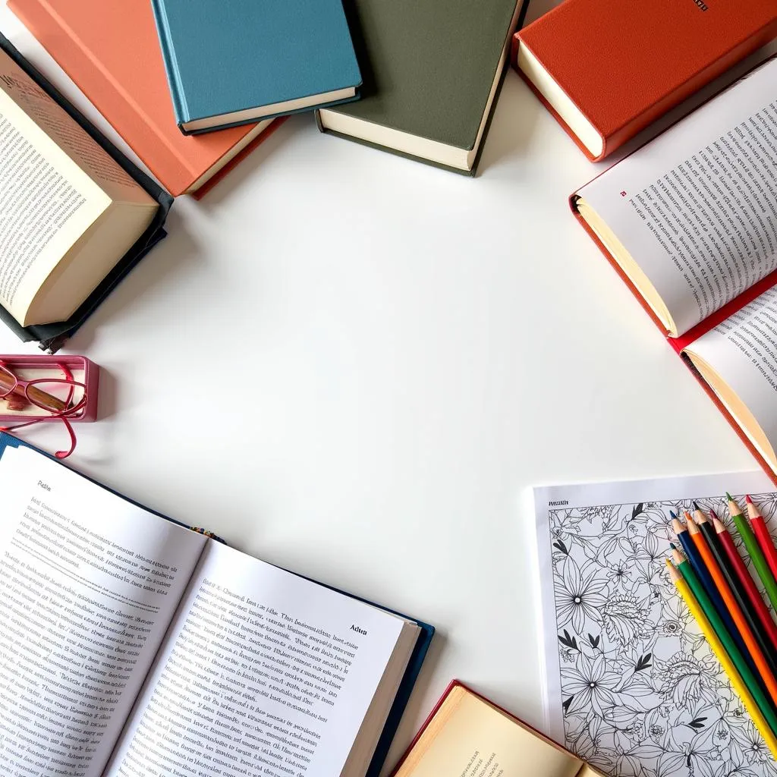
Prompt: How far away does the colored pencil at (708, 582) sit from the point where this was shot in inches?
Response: 25.4in

